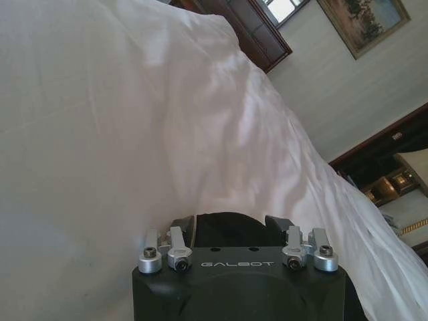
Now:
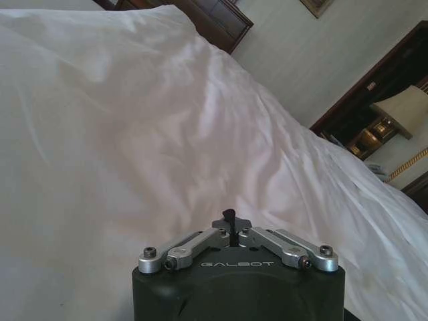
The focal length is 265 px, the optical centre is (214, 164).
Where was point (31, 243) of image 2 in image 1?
[74, 209]
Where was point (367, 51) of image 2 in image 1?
[399, 100]
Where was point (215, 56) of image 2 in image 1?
[254, 72]
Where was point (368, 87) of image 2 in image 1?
[394, 137]
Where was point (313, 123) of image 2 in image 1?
[333, 159]
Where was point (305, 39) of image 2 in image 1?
[339, 76]
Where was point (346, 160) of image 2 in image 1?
[362, 204]
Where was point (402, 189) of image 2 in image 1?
[413, 246]
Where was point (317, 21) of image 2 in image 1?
[355, 62]
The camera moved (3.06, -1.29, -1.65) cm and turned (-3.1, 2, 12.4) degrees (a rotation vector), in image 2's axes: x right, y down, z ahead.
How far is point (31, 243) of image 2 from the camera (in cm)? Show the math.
Same point in image 1: (74, 209)
Lens distortion: small
Without the rotation = (74, 209) rotated by (3.1, -2, -12.4) degrees = (75, 225)
Disparity in x = 75 - 31 = 44 px
Pixels from centre = 75 - 214 = -139 px
Depth = (focal length * move right - pixels from centre * move ahead) / disparity = (265 * 3.06 - (-139) * (-1.65)) / 44 = (810.9 - 229.35) / 44 = 581.55 / 44 = 13.2 cm
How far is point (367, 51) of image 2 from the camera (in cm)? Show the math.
Same point in image 1: (399, 100)
Lens distortion: small
Without the rotation = (399, 100) rotated by (3.1, -2, -12.4) degrees = (370, 49)
Disparity in x = 370 - 367 = 3 px, too small to triangulate
Depth: about 314.2 cm
